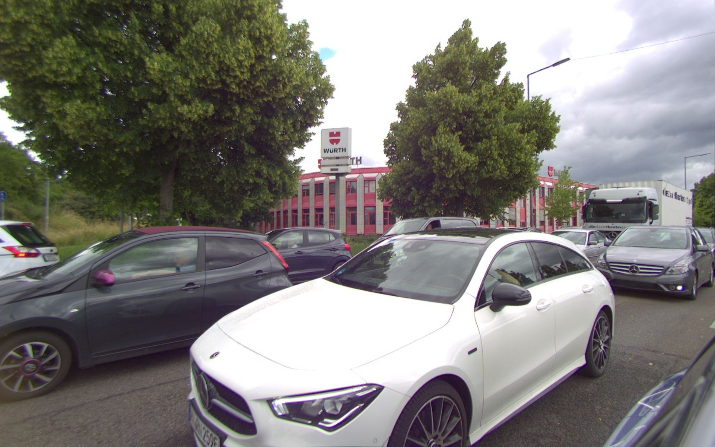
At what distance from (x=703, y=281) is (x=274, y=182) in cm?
1166

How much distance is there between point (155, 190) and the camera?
12.6 m

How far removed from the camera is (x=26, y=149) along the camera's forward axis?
1032 cm

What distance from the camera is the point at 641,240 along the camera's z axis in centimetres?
966

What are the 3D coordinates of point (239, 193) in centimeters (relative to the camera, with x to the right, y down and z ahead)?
(-394, -86, 1290)

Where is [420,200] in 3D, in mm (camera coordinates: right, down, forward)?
(3399, -910, 18656)

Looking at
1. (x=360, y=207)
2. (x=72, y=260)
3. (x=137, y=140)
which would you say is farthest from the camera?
(x=360, y=207)

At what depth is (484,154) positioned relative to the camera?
676 inches

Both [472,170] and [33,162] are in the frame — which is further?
[472,170]

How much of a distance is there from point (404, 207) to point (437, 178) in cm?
328

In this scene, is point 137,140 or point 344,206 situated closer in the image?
point 137,140

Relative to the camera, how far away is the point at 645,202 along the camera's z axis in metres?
16.8

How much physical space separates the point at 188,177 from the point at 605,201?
58.8ft

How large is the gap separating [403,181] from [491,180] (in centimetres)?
444

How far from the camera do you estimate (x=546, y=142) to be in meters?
19.2

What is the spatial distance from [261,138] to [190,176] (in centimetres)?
315

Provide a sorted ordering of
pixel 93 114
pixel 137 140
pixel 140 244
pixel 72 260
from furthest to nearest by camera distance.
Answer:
pixel 137 140
pixel 93 114
pixel 72 260
pixel 140 244

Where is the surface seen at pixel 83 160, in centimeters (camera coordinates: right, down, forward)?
(-821, -171, 1126)

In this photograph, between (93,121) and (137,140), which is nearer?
(93,121)

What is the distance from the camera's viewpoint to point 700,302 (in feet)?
23.6

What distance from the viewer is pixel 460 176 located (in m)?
17.5

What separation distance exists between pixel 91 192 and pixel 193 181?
3063mm

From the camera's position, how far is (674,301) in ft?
23.8
